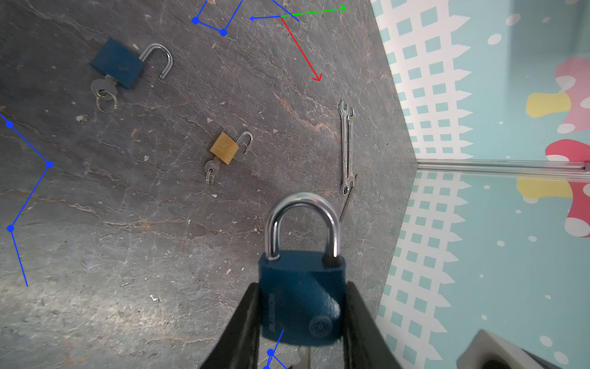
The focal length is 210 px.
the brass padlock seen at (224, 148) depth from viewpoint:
8.8 inches
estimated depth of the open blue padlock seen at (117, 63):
6.2 inches
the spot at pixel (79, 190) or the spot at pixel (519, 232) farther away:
The spot at pixel (519, 232)
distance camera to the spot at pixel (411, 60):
21.1 inches
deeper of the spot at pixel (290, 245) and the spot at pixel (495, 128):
The spot at pixel (495, 128)
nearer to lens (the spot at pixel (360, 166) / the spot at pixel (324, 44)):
The spot at pixel (324, 44)
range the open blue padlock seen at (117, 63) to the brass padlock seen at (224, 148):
4.0 inches
